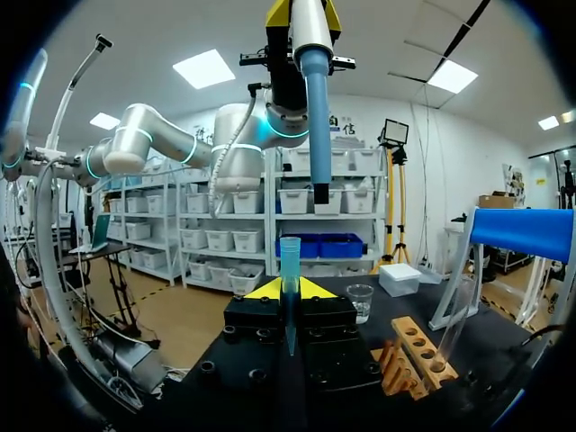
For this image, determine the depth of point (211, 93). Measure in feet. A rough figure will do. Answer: 7 ft.
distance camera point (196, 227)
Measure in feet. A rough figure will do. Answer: 8 ft.
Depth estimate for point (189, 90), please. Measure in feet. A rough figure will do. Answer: 6 ft.
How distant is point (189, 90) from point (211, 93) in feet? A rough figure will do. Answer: 1 ft.
